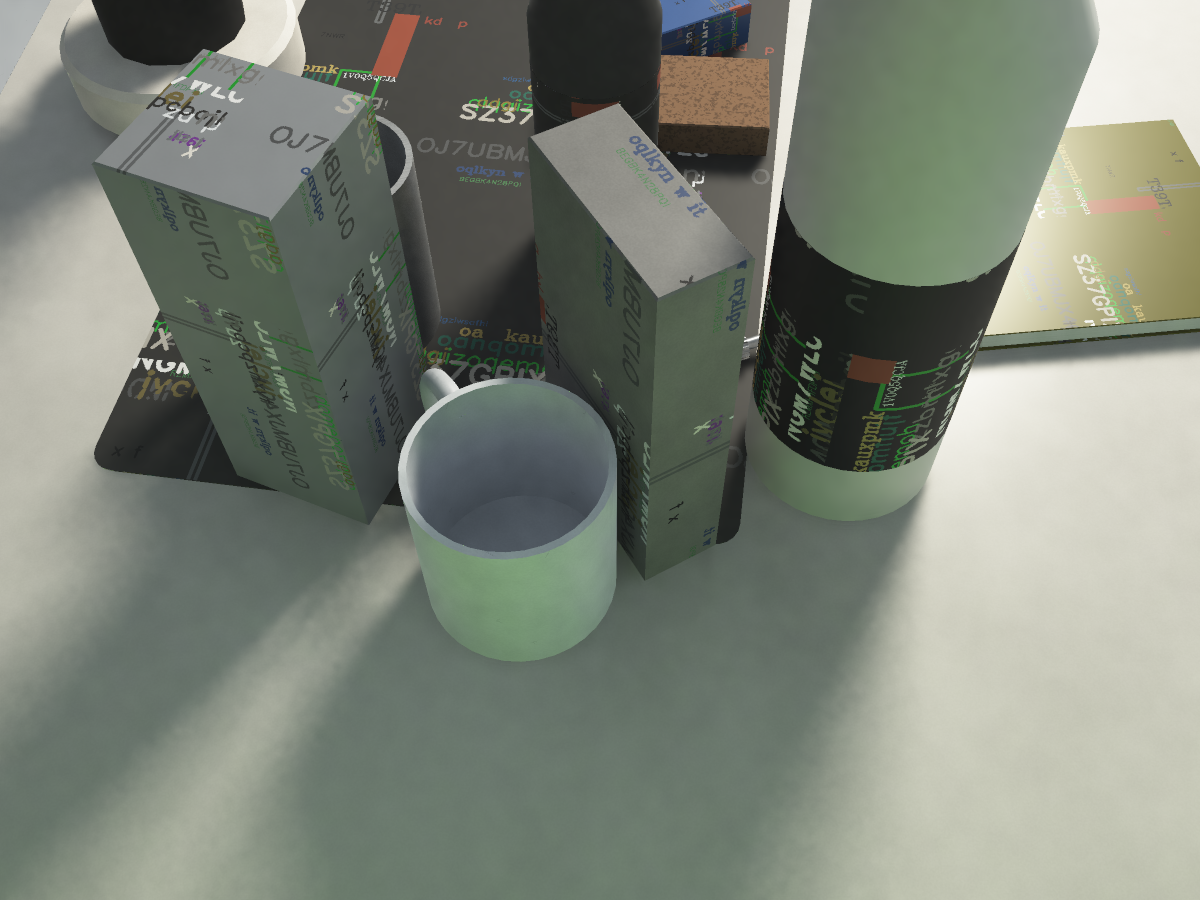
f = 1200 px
Looking through the camera, the surface at x=833, y=272 is about 421 millimetres away.
The mug near x=510, y=499 appears at a camera distance of 542 millimetres.
The mug near x=510, y=499 and the box near x=642, y=323 sit about 172 millimetres from each other.
